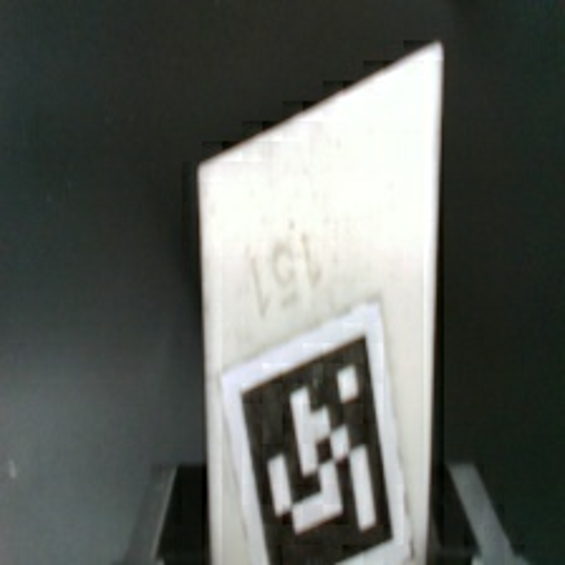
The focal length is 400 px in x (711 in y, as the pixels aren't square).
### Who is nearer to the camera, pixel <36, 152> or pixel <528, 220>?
Pixel <36, 152>

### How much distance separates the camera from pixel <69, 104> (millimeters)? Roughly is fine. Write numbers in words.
Eighty-nine millimetres

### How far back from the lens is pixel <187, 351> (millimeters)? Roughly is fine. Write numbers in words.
One hundred five millimetres

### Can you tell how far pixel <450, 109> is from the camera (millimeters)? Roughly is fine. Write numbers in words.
One hundred eleven millimetres

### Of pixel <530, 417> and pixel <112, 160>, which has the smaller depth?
Pixel <112, 160>

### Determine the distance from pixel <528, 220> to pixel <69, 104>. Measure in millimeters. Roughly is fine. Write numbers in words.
One hundred twenty-nine millimetres

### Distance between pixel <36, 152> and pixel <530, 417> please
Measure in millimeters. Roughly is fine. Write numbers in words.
One hundred fifty-six millimetres

